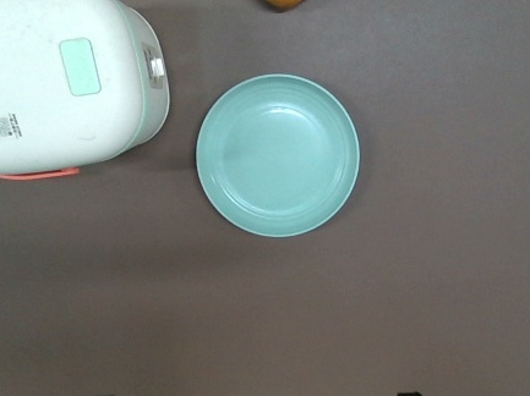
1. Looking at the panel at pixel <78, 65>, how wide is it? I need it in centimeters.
2.5
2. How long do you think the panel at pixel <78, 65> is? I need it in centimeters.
4.4
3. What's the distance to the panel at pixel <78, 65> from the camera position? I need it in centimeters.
38.7
